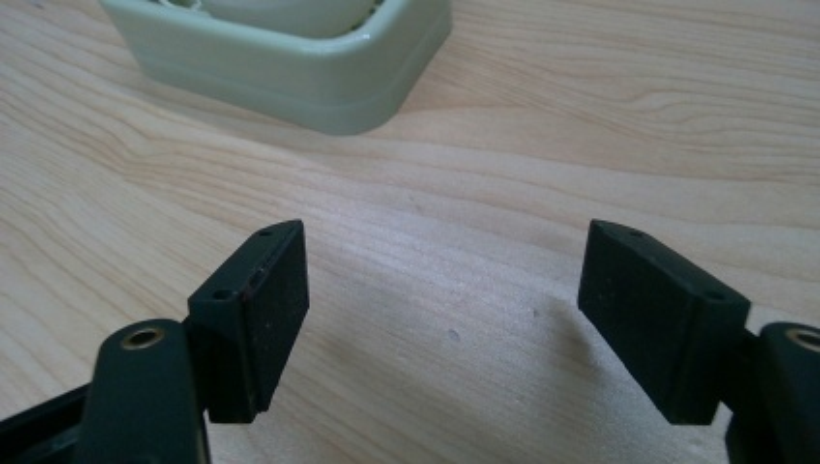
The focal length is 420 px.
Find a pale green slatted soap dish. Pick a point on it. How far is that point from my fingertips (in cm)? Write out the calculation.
Where the fingertips would meet: at (442, 256), depth ≈ 11.2 cm
Pale green slatted soap dish: at (318, 62), depth ≈ 12.6 cm
Forward = object depth − fingertip depth = 12.6 − 11.2 = 1.4 cm
Right of the fingertips ≈ -3.6 cm
Down from the fingertips ≈ -5.7 cm
Distance = √(forward² + right² + down²) = √(1.4² + (-3.6)² + (-5.7)²) = 6.9 cm
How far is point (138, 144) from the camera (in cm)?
15.6
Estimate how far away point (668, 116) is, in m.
0.143
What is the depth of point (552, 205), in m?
0.128
